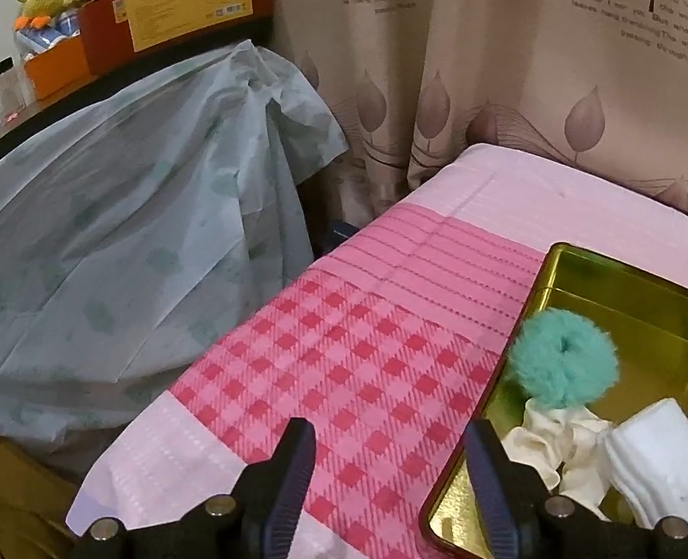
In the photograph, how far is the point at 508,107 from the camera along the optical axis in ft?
1.63

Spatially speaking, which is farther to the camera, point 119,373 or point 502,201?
point 119,373

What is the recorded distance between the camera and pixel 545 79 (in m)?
0.43

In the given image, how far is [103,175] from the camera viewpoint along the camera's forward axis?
538 mm

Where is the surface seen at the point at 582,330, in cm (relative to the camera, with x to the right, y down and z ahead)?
(15.9, 3.2, 23.7)

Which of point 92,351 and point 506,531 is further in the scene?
point 92,351

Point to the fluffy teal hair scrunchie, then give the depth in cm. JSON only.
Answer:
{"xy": [564, 359], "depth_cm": 21.3}

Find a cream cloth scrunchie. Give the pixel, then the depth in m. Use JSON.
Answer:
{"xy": [555, 445], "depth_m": 0.183}

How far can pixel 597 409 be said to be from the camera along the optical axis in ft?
0.71

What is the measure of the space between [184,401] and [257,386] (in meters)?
0.06

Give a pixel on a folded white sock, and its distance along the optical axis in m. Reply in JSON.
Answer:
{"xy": [670, 471], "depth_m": 0.128}

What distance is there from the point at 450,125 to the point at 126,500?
53.5 cm

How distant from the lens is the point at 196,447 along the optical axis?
0.24 meters

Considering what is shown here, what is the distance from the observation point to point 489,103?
51.3 centimetres

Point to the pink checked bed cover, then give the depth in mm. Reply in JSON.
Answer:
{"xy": [344, 352], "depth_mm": 282}

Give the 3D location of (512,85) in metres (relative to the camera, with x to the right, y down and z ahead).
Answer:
(0.220, -0.270, 0.472)

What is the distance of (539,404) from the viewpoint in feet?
0.67

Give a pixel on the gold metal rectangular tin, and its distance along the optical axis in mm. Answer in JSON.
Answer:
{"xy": [660, 286], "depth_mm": 236}

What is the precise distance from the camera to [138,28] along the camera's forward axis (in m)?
0.49

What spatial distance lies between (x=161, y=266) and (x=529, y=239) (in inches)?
22.71

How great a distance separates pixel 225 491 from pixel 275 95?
687mm

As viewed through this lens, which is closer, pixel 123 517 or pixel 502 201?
pixel 123 517
